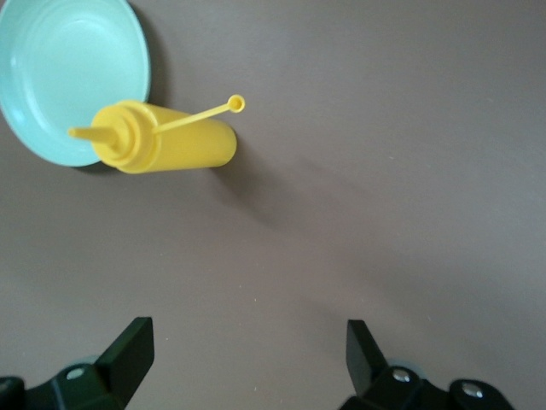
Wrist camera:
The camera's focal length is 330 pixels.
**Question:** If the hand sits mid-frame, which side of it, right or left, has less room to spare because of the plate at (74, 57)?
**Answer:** Left

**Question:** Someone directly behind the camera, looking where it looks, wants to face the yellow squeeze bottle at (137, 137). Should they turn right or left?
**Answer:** Left

